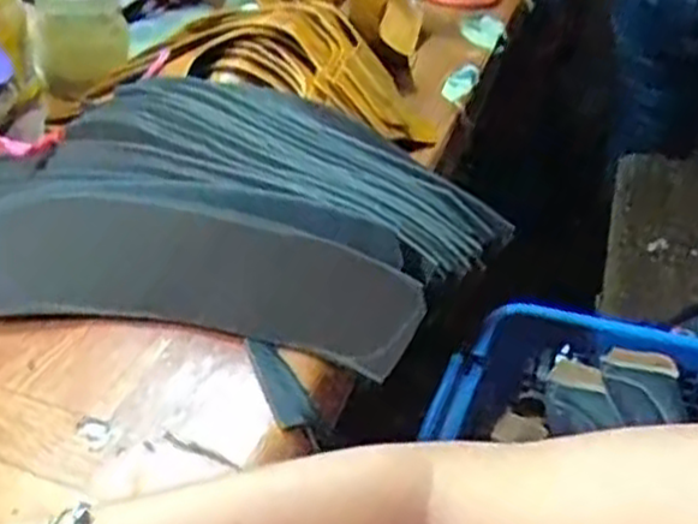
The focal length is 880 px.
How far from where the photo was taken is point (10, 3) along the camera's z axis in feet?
2.655

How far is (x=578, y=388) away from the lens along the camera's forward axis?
0.724m

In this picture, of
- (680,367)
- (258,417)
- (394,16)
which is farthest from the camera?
(394,16)

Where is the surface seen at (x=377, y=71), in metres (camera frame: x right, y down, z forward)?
(0.028, -0.183, 0.846)

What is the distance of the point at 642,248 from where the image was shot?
1160 mm

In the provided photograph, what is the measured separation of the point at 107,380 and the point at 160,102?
0.225m

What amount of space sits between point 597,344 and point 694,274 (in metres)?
0.466

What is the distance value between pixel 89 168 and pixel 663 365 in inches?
19.14

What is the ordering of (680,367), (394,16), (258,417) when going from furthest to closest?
(394,16), (680,367), (258,417)

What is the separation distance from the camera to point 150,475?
1.678 ft

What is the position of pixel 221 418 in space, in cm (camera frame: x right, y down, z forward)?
(-7.9, 9.7, 54.8)

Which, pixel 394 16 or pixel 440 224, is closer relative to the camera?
pixel 440 224

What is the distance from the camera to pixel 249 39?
840mm

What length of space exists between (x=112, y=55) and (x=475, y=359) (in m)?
0.492

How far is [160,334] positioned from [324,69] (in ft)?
1.096

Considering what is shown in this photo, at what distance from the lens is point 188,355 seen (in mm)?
598

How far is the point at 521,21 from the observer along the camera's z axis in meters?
1.274

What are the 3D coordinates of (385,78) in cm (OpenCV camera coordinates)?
(3.5, -17.7, 85.0)

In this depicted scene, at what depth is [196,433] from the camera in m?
0.536

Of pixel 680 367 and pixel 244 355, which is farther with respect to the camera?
pixel 680 367

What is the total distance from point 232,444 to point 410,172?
250 millimetres

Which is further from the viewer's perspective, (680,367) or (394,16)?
(394,16)

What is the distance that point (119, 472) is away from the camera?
20.21 inches
